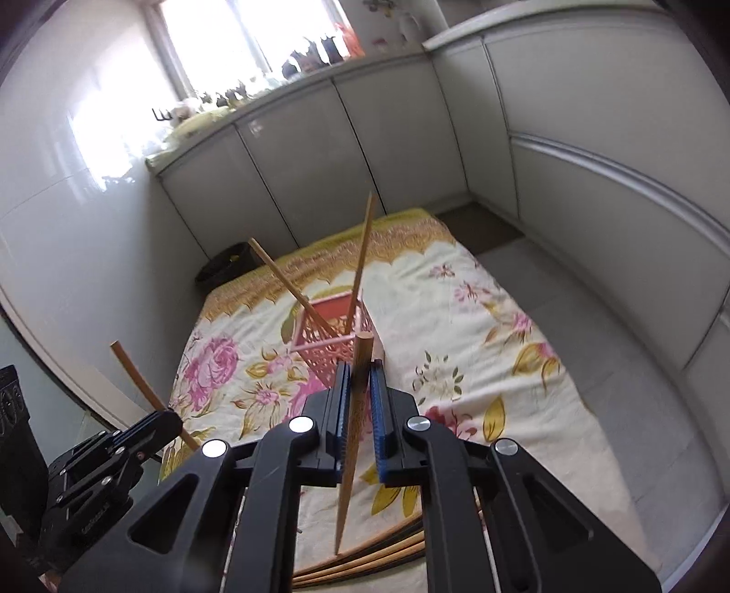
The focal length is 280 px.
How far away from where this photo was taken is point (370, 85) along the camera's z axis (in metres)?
0.83

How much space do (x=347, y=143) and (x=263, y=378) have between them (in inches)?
36.08

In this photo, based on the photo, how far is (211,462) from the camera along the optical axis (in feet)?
0.19

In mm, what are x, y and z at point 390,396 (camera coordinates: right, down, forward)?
(12, 35, 101)

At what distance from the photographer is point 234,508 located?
0.06 metres

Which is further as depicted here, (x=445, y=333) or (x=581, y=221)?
(x=581, y=221)

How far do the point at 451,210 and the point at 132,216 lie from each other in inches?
51.58

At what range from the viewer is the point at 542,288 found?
28.11 inches

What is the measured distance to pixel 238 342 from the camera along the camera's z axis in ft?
1.62

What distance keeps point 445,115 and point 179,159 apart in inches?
42.81

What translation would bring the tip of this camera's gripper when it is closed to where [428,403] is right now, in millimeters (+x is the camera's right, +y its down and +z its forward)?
(74, 73, 159)

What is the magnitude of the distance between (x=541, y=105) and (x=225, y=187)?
3.637 ft

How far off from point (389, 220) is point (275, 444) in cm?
61.1

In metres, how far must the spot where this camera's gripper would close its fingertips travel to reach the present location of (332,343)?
0.14

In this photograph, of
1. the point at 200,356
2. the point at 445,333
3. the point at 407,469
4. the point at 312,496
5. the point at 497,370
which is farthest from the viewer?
the point at 200,356

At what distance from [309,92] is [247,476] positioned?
3.673 ft

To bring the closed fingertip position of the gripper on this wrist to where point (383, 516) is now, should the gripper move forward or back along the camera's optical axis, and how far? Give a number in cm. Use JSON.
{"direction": "forward", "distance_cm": 8.0}

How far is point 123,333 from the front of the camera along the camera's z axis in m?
0.55

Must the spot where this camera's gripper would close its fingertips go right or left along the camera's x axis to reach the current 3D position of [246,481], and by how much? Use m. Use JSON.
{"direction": "left", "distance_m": 0.034}

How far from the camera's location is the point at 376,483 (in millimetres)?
238

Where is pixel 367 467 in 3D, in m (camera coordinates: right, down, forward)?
(0.008, 0.170, 0.255)

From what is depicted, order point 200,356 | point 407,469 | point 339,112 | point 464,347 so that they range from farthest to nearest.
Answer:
point 339,112 > point 200,356 > point 464,347 > point 407,469

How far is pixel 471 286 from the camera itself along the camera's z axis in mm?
395

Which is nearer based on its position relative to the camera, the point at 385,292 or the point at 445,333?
the point at 445,333

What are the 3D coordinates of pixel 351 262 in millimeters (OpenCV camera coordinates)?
(-17, -80, 562)

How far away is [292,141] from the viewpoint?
91.7 cm
